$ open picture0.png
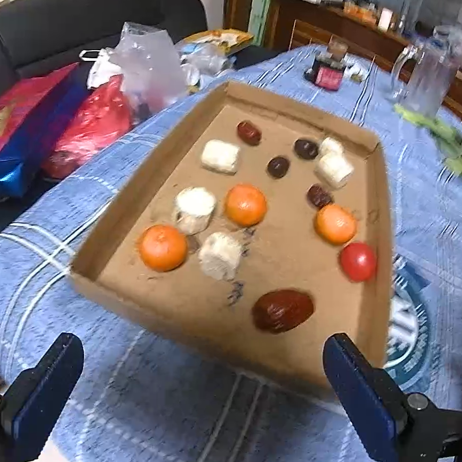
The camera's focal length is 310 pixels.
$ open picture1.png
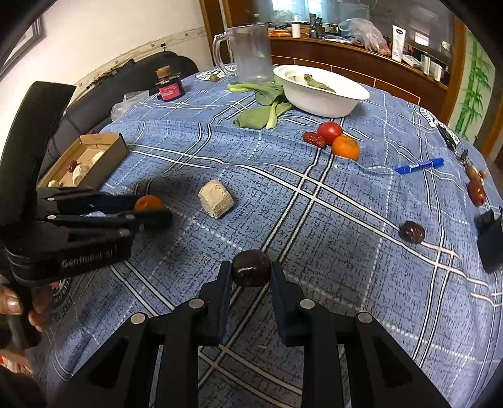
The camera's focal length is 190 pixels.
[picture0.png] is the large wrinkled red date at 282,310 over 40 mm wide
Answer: No
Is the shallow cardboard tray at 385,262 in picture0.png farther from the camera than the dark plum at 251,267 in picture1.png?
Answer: Yes
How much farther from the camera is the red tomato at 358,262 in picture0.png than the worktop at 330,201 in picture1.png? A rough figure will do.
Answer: 57 mm
